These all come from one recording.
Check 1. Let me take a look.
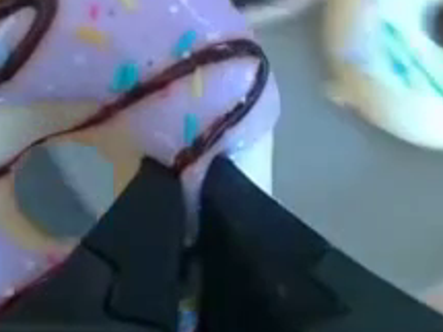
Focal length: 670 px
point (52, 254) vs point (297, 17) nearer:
Point (52, 254)
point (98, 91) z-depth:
97 millimeters
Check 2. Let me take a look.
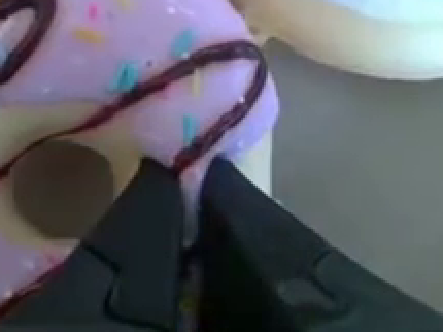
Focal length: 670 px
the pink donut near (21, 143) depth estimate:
97 millimeters
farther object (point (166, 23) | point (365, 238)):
Point (365, 238)
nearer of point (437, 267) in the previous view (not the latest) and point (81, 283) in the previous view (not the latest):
Point (81, 283) in the previous view (not the latest)
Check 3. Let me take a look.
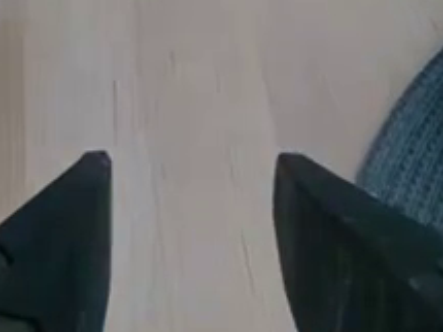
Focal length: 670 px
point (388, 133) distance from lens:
258 millimeters
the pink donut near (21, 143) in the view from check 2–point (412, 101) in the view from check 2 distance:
85 millimeters
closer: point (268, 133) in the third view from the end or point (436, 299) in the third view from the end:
Point (268, 133) in the third view from the end
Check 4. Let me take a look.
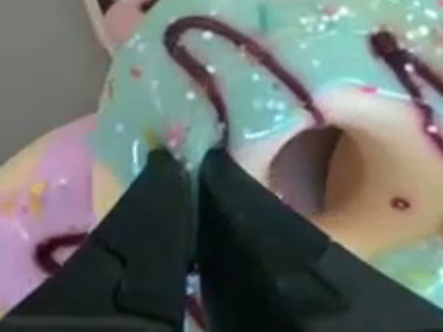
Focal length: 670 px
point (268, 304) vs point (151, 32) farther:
Point (151, 32)
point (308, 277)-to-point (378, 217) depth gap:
52 millimeters
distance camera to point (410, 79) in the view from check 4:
115 millimeters
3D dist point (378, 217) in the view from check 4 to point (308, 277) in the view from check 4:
56 millimeters
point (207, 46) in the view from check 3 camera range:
270 millimeters
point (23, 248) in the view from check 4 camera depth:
118 millimeters
